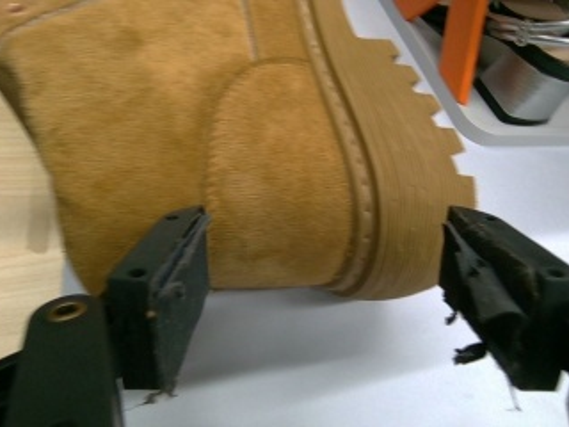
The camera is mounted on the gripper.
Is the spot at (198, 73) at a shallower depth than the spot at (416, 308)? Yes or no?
Yes.
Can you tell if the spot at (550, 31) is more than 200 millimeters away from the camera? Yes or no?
Yes.
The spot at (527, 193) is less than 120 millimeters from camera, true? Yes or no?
No.
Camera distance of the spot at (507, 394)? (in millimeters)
183 millimeters.
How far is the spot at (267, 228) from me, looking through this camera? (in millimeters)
127 millimeters.
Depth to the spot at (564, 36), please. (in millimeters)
241 millimeters.
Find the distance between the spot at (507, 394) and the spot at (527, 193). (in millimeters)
147 millimeters.
